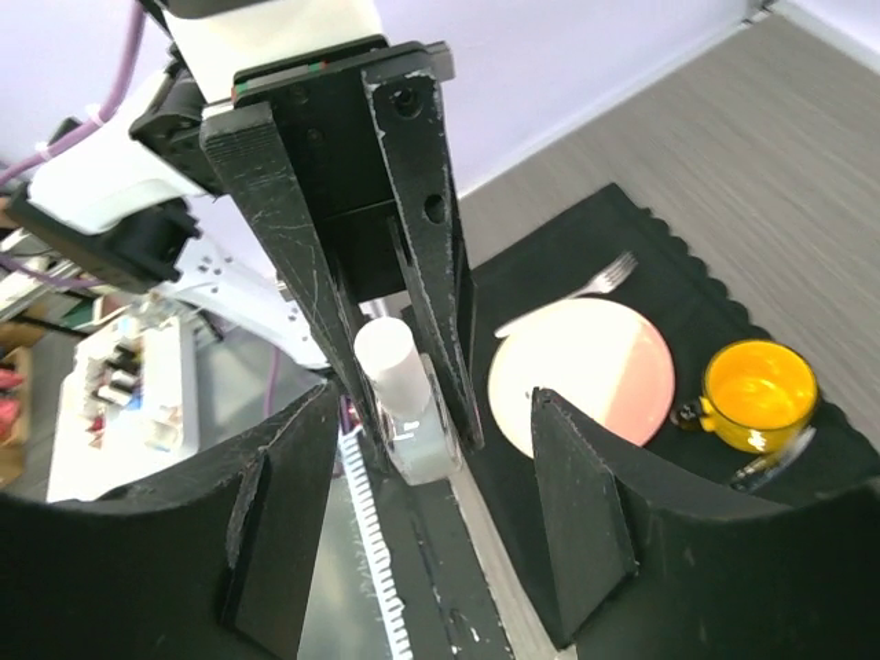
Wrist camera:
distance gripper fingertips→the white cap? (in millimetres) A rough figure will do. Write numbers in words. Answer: nineteen millimetres
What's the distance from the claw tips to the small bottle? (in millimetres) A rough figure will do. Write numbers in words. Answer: twenty-two millimetres
